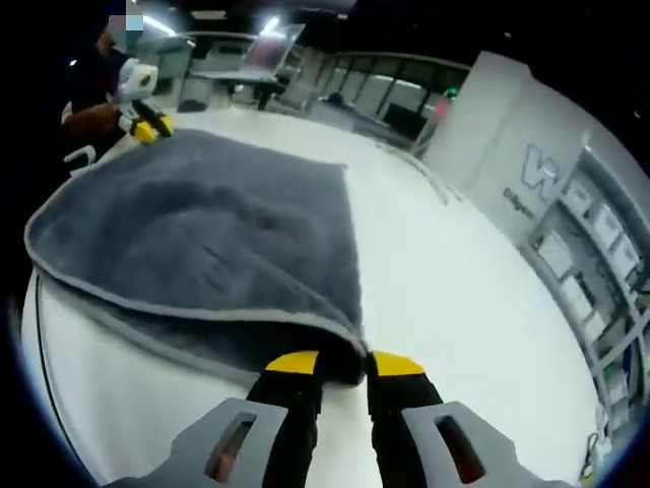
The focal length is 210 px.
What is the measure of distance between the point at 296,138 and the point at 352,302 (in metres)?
0.473

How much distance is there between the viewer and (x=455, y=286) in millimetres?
263

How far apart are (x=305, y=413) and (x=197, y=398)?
79 millimetres

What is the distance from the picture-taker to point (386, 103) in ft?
11.346

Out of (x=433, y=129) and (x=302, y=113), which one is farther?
(x=302, y=113)

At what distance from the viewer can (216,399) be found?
0.283 feet

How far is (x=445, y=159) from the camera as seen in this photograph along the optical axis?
2515mm

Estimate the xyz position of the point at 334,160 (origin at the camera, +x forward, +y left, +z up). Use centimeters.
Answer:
(44.7, 0.8, 20.4)

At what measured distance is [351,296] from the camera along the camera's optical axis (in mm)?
159

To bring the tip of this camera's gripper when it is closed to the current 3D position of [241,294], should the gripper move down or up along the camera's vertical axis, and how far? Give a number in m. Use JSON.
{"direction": "up", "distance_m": 0.031}

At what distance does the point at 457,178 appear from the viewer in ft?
7.948

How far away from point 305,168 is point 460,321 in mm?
303

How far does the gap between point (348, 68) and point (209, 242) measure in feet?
18.868

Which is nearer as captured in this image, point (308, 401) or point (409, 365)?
point (308, 401)

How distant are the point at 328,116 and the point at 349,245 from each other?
265.2 centimetres

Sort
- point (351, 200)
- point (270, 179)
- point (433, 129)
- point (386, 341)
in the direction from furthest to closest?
point (433, 129)
point (351, 200)
point (270, 179)
point (386, 341)

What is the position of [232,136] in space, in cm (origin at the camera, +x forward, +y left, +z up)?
(36.0, 22.0, 24.0)

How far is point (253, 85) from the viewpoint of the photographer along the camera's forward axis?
1.818ft

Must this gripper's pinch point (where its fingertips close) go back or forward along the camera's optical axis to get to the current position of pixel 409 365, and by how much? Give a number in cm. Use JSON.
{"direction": "back", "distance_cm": 4.3}

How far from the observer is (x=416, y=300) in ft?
0.699

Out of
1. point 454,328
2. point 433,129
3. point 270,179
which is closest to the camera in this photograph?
point 454,328

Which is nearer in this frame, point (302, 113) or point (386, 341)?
point (386, 341)

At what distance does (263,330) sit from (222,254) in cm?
5.9

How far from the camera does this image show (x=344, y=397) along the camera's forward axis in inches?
4.62

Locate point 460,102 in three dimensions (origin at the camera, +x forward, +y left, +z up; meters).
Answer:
(2.109, -1.712, 2.107)

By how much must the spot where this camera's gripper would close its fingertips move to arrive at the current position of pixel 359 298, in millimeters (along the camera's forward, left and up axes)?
(35, -5, 20)

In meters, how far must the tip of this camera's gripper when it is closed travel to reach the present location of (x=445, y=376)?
0.103
